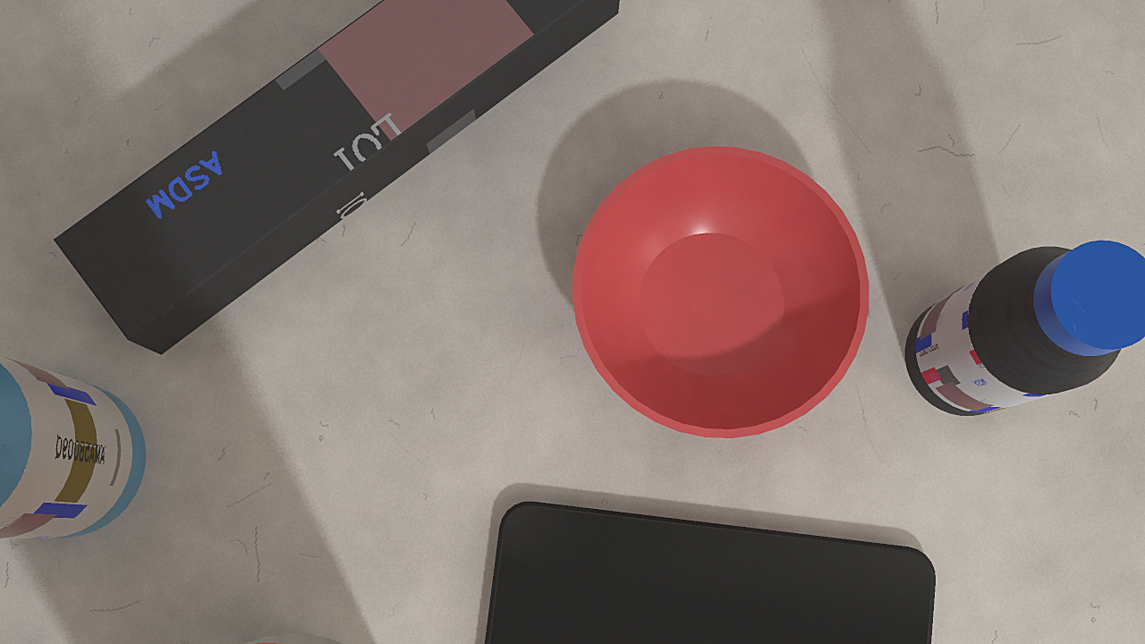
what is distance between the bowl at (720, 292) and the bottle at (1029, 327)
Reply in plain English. I'd say 128 mm.
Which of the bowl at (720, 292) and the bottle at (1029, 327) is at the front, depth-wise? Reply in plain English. The bottle is closer to the camera.
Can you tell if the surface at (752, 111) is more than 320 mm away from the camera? Yes.
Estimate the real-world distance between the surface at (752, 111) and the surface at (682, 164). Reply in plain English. About 50 mm, straight-line.
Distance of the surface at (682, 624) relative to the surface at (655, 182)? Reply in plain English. 154 mm
